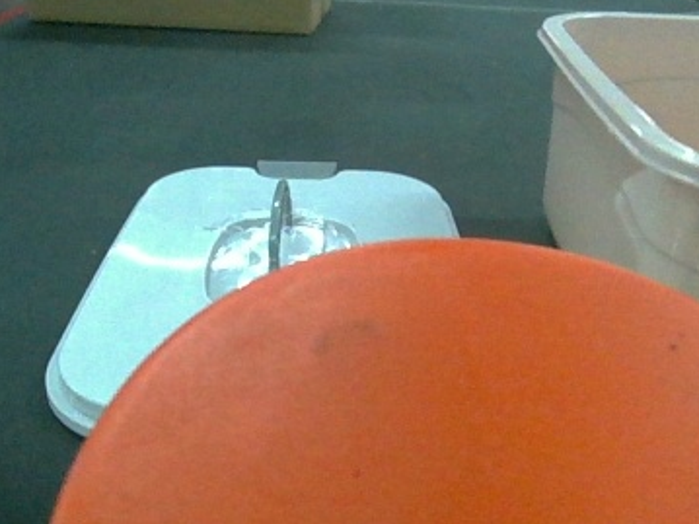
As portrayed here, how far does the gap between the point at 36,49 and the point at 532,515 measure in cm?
117.6

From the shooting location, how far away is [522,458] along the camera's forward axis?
7.1cm

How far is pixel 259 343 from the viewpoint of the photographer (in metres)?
0.08

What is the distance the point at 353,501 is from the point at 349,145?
72.6 cm

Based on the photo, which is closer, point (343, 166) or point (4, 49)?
point (343, 166)

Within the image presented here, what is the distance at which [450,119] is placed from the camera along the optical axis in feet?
2.84

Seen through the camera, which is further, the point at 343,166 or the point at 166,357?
the point at 343,166

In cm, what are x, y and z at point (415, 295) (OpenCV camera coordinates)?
(0.7, 0.4, 8.5)

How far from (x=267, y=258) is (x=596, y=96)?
230 mm

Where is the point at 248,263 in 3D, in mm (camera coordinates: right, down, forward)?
(-68, 2, 517)

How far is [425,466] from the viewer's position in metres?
0.07

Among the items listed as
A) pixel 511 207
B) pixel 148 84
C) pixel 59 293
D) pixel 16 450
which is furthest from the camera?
pixel 148 84

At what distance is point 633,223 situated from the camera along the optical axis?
372 mm

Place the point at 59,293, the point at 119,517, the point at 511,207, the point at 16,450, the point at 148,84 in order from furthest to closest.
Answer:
the point at 148,84 → the point at 511,207 → the point at 59,293 → the point at 16,450 → the point at 119,517

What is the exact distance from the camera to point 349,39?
1222 mm

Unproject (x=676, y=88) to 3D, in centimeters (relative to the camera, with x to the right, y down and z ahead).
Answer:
(23.1, -12.2, 57.6)

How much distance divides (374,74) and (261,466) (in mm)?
986

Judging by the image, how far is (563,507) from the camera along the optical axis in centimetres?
6.8

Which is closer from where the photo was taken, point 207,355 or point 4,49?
point 207,355

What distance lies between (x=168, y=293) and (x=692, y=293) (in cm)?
29.4

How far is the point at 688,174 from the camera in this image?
306mm

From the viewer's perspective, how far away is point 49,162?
2.313 ft
